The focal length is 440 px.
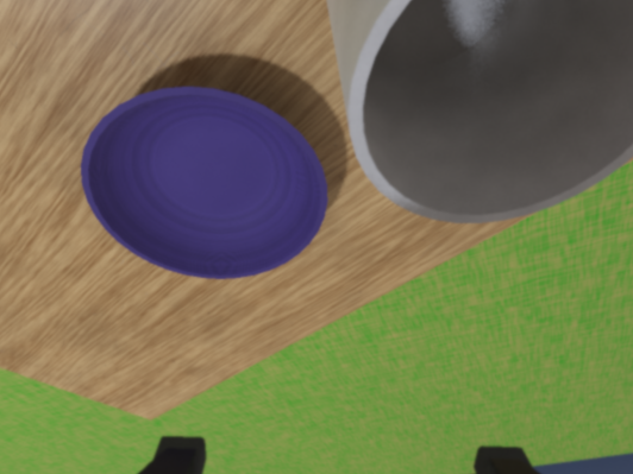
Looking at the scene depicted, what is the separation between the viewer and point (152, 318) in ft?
0.97

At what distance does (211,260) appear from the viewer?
22.9cm

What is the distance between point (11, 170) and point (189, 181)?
87 mm

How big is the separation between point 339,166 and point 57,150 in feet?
0.43

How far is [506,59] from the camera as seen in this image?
0.15 meters

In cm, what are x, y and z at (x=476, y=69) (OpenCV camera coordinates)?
(5.7, -6.0, 16.4)

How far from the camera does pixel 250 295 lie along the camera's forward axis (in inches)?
11.09

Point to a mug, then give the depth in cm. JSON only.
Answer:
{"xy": [500, 75], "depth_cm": 15.3}

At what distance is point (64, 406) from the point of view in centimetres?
38.4

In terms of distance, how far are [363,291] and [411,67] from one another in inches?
5.77

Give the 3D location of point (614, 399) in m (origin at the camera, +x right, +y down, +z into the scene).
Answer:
(0.262, 0.144, 0.404)

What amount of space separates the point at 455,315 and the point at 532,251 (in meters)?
0.07

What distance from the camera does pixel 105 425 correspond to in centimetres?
41.4

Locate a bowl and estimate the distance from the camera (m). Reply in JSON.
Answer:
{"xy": [204, 182], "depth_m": 0.213}

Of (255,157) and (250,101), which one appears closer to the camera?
(250,101)

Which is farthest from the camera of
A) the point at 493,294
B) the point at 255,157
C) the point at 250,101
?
the point at 493,294

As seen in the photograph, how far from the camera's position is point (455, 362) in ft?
1.15

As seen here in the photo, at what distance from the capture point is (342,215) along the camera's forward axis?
0.24 metres
